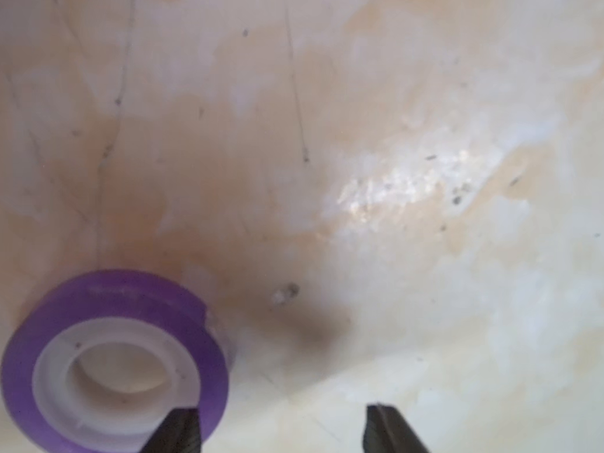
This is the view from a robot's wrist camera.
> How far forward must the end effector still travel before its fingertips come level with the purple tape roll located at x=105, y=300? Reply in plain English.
The purple tape roll located at x=105, y=300: 10 millimeters.
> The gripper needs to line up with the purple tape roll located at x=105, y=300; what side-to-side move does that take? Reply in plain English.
41 millimeters left.
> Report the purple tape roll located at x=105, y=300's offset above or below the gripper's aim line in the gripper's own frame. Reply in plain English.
Nudge it 28 millimeters up.
